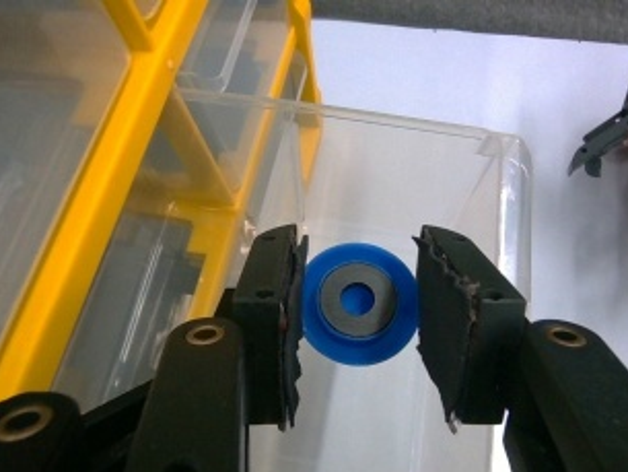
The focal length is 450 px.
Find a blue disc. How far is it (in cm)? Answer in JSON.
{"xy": [355, 345], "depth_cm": 8.7}
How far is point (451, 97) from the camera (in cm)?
38.3
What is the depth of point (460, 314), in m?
0.074
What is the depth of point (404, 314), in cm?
8.9
